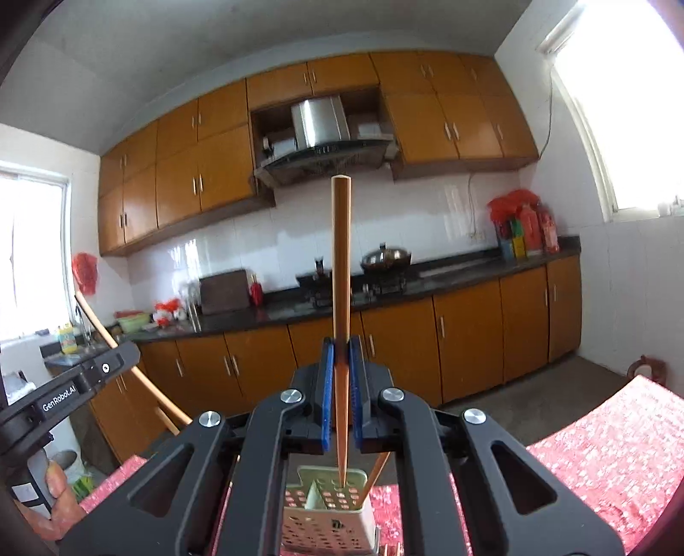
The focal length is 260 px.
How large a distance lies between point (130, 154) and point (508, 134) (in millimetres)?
2911

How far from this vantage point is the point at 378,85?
1396 mm

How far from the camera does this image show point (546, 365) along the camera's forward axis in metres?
1.326

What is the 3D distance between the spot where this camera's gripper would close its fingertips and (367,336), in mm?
1192

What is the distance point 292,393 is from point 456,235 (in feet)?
6.360

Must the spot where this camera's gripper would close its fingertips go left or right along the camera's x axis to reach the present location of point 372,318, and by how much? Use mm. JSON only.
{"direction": "right", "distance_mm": 153}

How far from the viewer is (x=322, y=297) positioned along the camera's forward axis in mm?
1503

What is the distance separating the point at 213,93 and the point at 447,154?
5.575 feet

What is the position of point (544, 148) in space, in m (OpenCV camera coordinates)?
(1.445, -0.923, 1.292)

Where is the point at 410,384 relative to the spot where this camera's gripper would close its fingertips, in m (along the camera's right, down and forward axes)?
(0.367, 0.532, 1.175)

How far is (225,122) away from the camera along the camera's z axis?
1429 millimetres

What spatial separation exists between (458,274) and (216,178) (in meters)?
1.616

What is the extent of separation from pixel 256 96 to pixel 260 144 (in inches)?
13.99

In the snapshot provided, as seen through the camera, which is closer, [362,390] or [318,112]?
[362,390]

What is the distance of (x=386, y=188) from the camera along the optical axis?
1.788 metres

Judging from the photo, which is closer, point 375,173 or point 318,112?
point 318,112

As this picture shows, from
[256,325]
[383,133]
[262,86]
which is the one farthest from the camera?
[383,133]

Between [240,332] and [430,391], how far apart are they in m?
1.082

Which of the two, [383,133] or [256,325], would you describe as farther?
[383,133]

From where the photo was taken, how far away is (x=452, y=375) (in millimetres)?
1296

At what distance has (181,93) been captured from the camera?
1547mm

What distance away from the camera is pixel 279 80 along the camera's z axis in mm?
1399

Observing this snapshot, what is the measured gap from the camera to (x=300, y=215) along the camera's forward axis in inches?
71.64

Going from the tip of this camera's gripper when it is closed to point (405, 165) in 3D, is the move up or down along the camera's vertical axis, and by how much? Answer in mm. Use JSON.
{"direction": "up", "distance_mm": 711}

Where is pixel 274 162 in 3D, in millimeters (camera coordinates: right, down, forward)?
(-379, -654, 1364)

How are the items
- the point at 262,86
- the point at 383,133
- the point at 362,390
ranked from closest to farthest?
the point at 362,390 < the point at 262,86 < the point at 383,133

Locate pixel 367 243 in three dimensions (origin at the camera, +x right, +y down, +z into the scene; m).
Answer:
(0.179, -0.239, 1.811)
